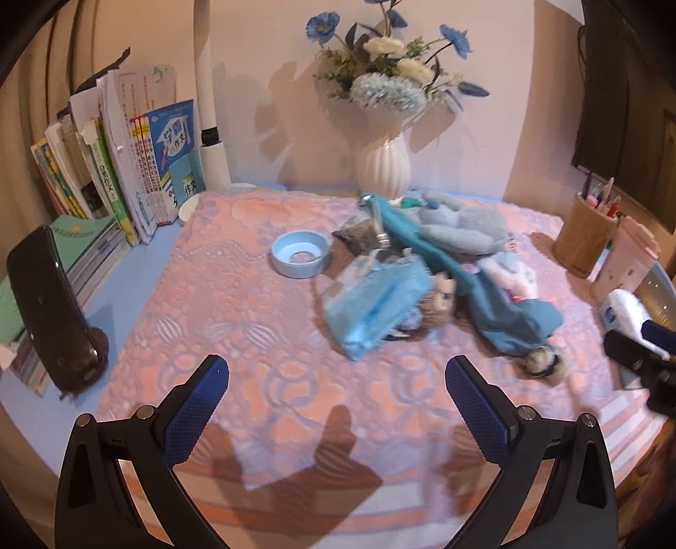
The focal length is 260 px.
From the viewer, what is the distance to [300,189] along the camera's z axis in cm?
48.7

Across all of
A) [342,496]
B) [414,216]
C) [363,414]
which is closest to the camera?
[342,496]

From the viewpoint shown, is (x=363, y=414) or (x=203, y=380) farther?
(x=363, y=414)

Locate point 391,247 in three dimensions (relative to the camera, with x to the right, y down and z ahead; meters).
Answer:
(0.050, -0.030, 0.225)

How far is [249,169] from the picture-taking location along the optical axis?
0.476 metres

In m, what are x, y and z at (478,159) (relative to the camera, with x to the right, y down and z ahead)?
(0.297, -0.255, 0.441)

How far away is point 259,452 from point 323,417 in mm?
54

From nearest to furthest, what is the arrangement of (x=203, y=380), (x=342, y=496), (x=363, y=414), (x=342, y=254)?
1. (x=203, y=380)
2. (x=342, y=496)
3. (x=363, y=414)
4. (x=342, y=254)

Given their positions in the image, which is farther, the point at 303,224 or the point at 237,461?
the point at 303,224

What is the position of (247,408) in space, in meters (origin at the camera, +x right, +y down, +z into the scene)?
(-0.067, 0.096, 0.172)

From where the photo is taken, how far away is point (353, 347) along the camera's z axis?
20.4 centimetres

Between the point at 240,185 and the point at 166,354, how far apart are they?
14.57 inches

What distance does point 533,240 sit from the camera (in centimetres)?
35.8

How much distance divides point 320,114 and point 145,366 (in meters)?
0.465

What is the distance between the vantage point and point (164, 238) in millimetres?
364

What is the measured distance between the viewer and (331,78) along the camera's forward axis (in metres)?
0.334

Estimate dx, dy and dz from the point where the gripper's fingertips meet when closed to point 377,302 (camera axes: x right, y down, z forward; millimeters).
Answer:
(33, -19, 73)

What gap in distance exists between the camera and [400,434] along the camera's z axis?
16.1 cm

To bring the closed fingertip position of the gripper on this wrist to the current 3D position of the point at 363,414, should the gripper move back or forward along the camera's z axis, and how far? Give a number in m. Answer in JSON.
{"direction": "forward", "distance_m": 0.043}

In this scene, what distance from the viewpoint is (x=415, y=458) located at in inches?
5.74

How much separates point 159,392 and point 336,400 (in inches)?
5.83

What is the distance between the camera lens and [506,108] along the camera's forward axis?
13.76 inches

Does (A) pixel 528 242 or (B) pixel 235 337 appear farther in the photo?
(A) pixel 528 242

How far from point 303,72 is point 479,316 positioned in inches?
18.13

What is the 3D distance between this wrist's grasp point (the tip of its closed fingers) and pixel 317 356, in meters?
0.086

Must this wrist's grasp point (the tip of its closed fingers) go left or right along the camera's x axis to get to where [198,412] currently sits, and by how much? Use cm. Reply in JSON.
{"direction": "left", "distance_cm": 5.0}

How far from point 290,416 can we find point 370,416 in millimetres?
59
